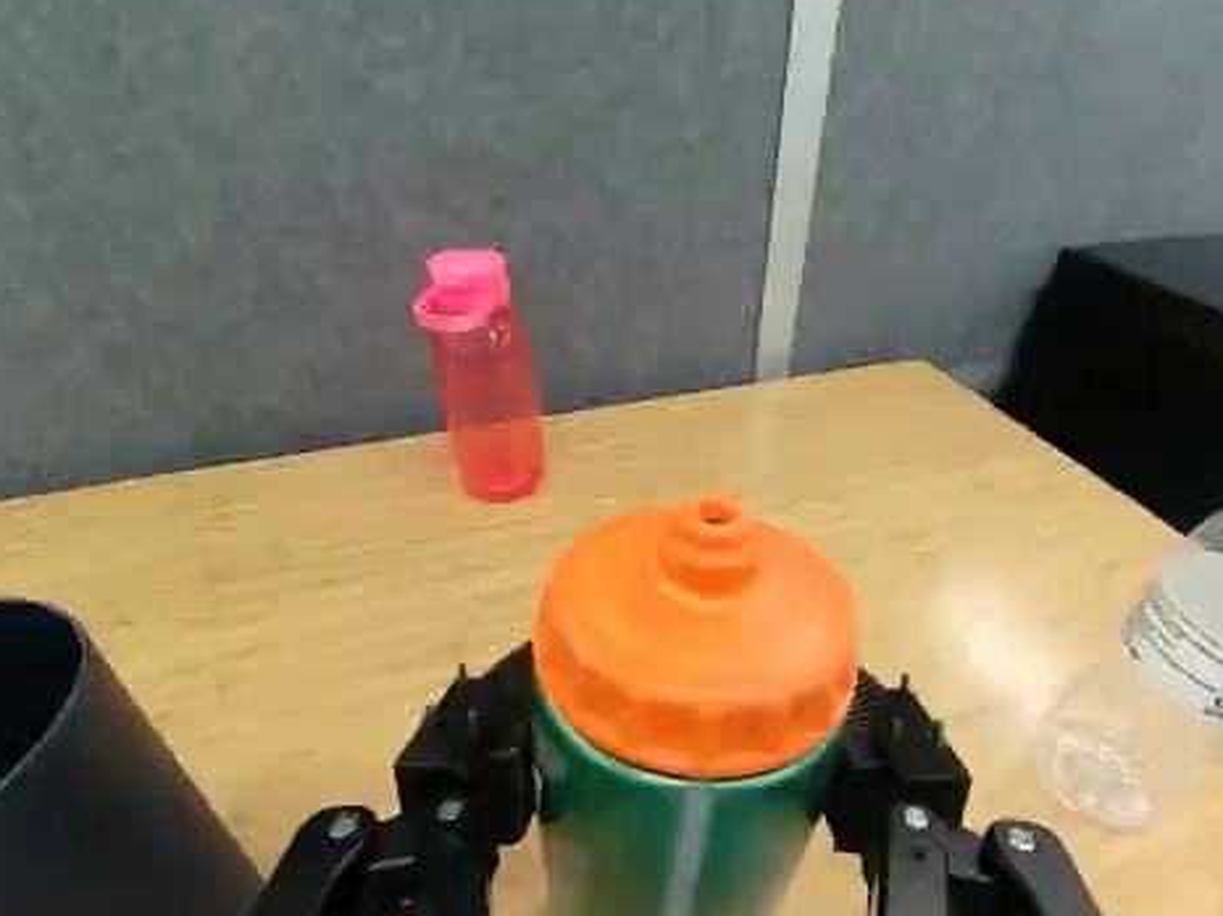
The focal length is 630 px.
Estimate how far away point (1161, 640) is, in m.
0.24
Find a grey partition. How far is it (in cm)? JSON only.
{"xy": [340, 177], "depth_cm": 44.7}
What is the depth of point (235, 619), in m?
0.39
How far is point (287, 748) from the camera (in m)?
0.33
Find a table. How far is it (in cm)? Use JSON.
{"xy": [301, 593], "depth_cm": 41.1}
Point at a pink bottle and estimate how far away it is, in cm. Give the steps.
Location: (490, 409)
Opposite edges: (449, 248), (519, 499)
Size in pixels = sqrt((519 - 449)**2 + (499 - 248)**2) = 261 px
Actual size ~ 17.5 cm
Distance = focal length * actual size / size in pixels = 630 * 17.5 / 261 = 42.2 cm
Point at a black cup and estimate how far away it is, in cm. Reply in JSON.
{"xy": [11, 862], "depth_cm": 13.0}
